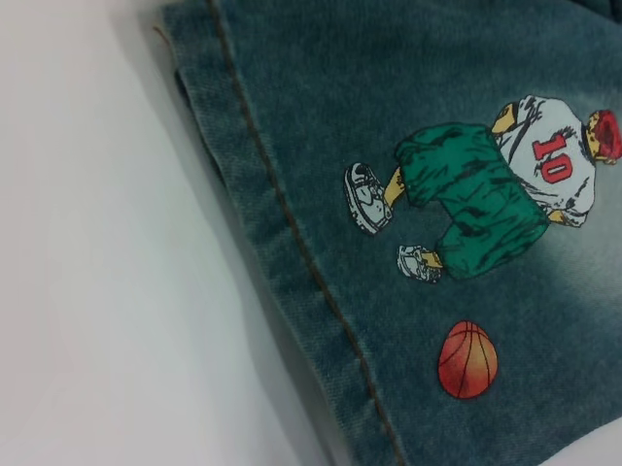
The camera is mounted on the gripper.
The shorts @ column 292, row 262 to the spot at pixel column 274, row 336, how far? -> About 0.9 inches
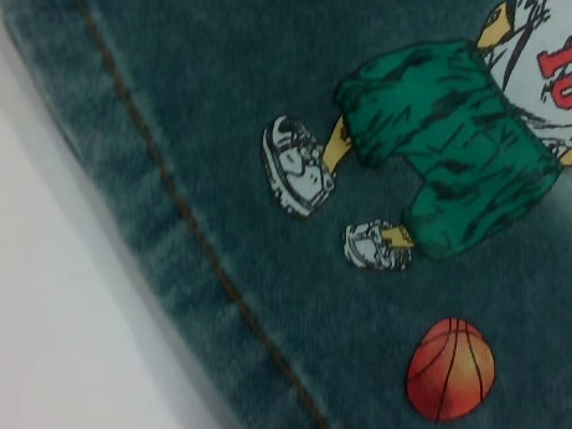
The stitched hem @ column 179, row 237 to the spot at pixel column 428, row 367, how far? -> About 3.0 inches
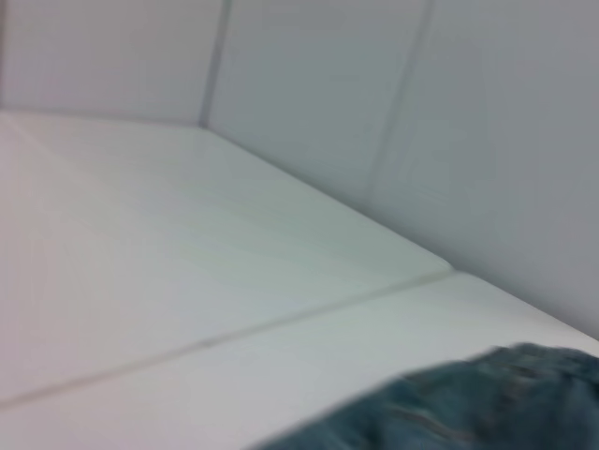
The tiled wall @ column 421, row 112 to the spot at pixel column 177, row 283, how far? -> About 18.8 inches
